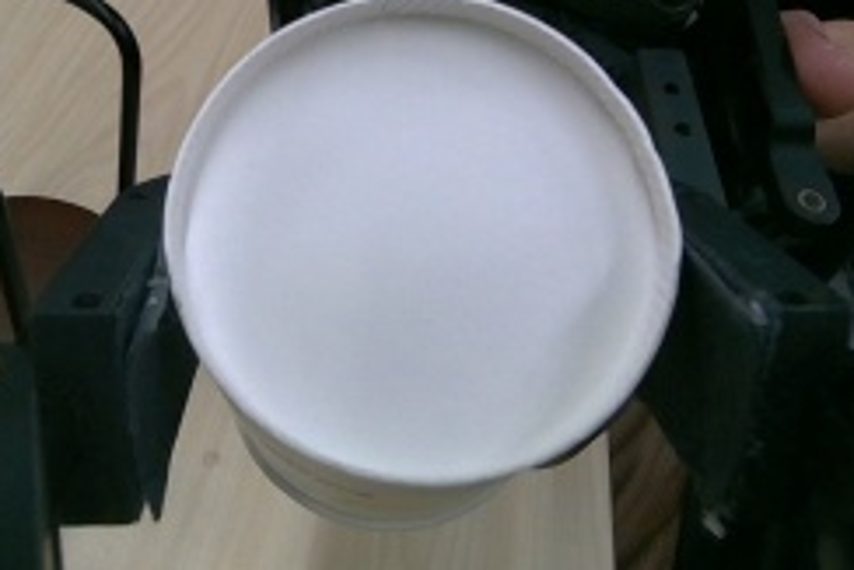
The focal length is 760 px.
Q1. How wide must the gripper open to fit around the paper cup near (421, 239)?
A1. 0.051m

Q2. How far is the paper cup near (421, 239) from me, looking through this camera?
A2. 0.080m

